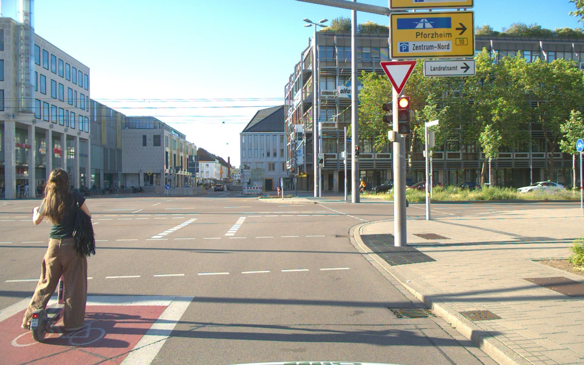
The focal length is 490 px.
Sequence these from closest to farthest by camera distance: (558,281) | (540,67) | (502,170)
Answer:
(558,281) → (540,67) → (502,170)

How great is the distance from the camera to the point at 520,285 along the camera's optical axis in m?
6.81

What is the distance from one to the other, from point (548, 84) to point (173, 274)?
59989mm

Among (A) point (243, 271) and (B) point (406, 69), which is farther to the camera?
(B) point (406, 69)

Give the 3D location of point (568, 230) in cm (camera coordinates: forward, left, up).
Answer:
(1342, -743, -133)

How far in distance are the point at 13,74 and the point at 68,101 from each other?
16.5 metres

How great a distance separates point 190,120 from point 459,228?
85.3 feet

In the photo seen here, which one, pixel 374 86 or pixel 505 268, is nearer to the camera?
pixel 505 268

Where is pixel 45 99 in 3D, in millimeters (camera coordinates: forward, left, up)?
(68986, 35347, 10741)

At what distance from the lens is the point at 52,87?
71.3 meters

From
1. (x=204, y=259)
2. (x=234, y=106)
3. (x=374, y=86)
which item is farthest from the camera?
(x=374, y=86)

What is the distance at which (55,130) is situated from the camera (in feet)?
237

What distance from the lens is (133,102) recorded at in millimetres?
33243

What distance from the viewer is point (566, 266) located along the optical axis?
321 inches

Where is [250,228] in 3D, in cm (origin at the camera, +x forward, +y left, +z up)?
(1528, 143, -145)

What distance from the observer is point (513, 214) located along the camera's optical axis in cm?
2012

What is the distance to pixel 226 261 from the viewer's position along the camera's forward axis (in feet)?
30.2

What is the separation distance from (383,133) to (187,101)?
129ft

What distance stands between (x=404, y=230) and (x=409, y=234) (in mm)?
631

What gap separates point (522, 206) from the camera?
2571 cm

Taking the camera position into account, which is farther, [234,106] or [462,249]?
[234,106]

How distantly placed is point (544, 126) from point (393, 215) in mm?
49381

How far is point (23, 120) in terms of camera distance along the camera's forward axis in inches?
2479
